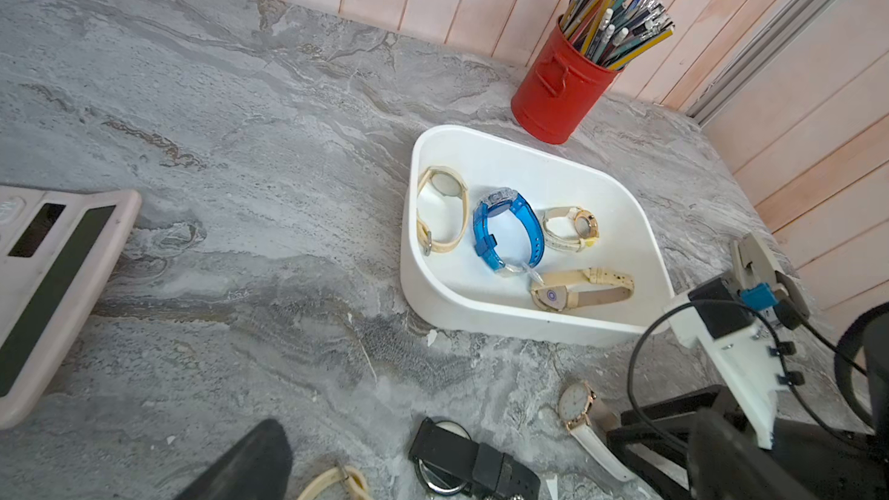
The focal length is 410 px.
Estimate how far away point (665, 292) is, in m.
0.358
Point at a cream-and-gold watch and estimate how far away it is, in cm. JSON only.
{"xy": [585, 414], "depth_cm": 30.0}
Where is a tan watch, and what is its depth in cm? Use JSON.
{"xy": [553, 293], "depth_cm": 36.0}
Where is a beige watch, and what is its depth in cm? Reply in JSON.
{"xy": [581, 217], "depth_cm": 42.4}
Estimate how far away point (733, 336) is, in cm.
24.9
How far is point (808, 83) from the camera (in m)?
0.680
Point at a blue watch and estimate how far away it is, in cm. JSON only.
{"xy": [505, 200], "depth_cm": 37.1}
